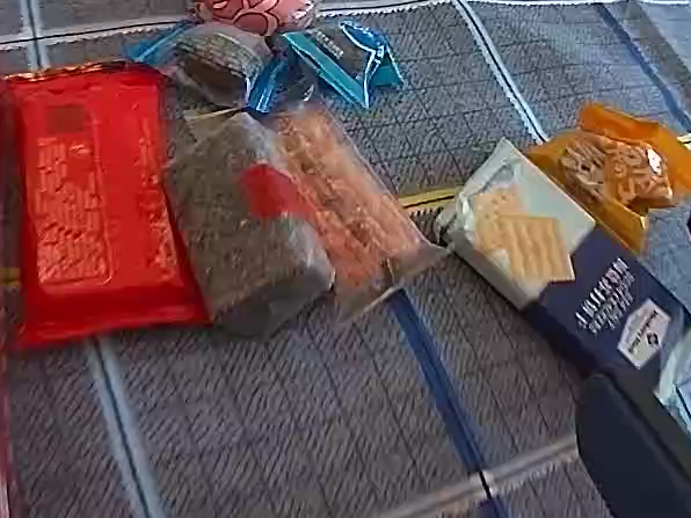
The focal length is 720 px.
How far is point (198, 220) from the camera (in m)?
0.23
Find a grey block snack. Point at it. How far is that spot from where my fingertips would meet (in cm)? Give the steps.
Where the fingertips would meet: pixel (282, 352), depth ~ 13.1 cm
Grey block snack: pixel (259, 259), depth ~ 21.1 cm
Forward = object depth - fingertip depth = 21.1 - 13.1 = 8.0 cm
Right of the fingertips ~ -0.7 cm
Down from the fingertips ~ -0.7 cm
Distance = sqrt(forward**2 + right**2 + down**2) = sqrt(8.0**2 + (-0.7)**2 + (-0.7)**2) = 8.1 cm
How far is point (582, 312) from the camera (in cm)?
24.4
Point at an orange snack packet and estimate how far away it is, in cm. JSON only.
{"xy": [619, 165], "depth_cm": 27.7}
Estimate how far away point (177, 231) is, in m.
0.23
